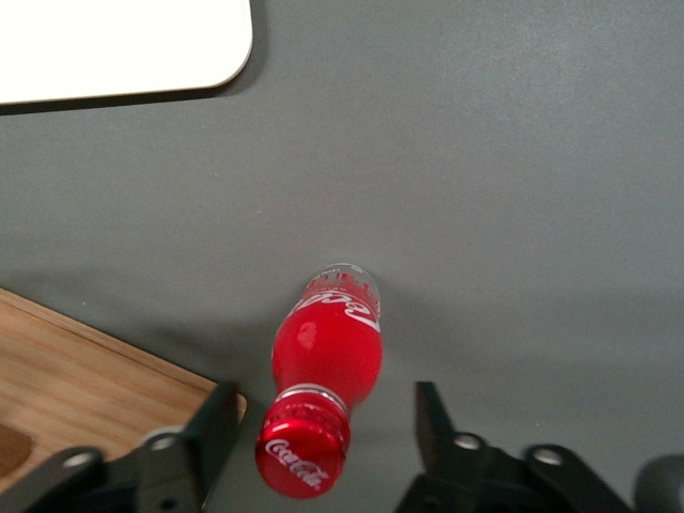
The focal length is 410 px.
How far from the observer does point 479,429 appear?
0.310m

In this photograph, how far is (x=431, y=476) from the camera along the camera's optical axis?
0.275ft

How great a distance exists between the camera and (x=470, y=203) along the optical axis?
28.5 centimetres

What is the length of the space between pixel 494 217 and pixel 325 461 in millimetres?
217

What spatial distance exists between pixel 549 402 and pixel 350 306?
0.692ft

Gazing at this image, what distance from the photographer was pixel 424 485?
79mm

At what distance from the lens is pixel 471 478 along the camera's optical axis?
0.281ft

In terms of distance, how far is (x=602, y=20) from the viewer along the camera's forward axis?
10.41 inches

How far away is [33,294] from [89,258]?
0.173 feet

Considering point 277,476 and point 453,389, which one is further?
point 453,389

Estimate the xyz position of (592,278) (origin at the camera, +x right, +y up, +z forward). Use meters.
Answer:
(0.175, -0.015, 0.291)

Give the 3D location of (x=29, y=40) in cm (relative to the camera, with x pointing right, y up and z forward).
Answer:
(-21.2, 14.5, 27.3)

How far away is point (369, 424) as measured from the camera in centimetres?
31.2

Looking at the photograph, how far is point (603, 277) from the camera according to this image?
11.43 inches

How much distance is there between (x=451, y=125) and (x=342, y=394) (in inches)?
8.15

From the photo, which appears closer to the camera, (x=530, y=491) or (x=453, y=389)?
(x=530, y=491)

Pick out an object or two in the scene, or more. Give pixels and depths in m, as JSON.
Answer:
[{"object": "bottle", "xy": [326, 362], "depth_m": 0.151}, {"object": "tray", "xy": [117, 44], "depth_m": 0.272}]

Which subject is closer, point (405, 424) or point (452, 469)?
point (452, 469)
